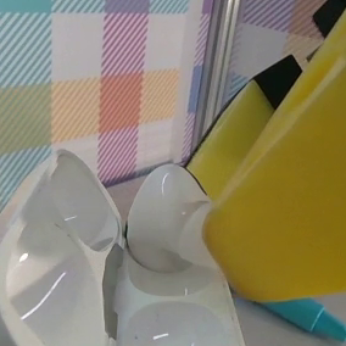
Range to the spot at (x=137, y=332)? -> 70 mm
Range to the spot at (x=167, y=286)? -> 81 mm
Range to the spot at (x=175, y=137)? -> 901 mm
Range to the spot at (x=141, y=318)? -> 73 mm
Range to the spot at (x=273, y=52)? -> 831 mm
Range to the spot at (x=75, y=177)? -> 93 mm
